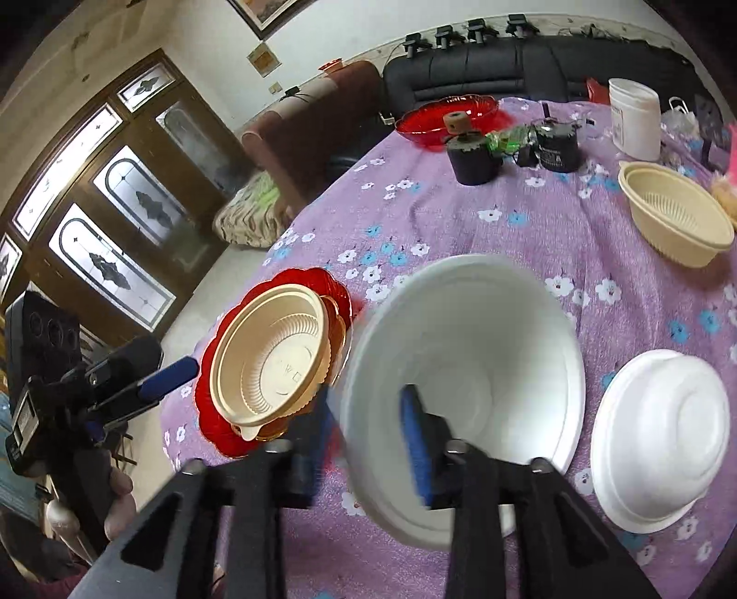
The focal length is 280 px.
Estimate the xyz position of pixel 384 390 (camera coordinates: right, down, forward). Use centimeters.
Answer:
(0.9, 3.2, 12.1)

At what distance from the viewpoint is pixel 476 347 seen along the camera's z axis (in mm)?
142

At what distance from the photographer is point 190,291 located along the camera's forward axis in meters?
2.709

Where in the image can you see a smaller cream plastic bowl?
[672, 220]

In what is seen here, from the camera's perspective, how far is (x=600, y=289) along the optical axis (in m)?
0.172

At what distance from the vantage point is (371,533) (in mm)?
161

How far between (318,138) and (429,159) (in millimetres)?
1117

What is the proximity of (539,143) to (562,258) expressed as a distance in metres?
0.184

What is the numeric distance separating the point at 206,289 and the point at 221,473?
9.571 ft

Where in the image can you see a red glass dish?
[429, 119]

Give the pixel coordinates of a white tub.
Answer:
[634, 117]

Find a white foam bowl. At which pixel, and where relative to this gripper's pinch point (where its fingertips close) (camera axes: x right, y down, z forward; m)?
(465, 350), offset (0.052, -0.020, 0.012)

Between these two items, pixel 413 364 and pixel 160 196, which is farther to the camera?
pixel 160 196

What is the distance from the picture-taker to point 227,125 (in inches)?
95.62

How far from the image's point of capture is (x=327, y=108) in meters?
1.182

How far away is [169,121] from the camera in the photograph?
1907 mm

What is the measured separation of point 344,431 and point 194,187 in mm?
3305

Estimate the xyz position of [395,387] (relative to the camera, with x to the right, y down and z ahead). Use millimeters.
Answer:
(14, 31, 125)

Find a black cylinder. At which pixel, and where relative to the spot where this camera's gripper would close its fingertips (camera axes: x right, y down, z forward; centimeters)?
[471,161], offset (13.2, -22.9, 16.3)

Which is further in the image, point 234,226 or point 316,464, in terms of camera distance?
point 234,226

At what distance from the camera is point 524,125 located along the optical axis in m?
0.306

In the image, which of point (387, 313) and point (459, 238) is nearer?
point (387, 313)
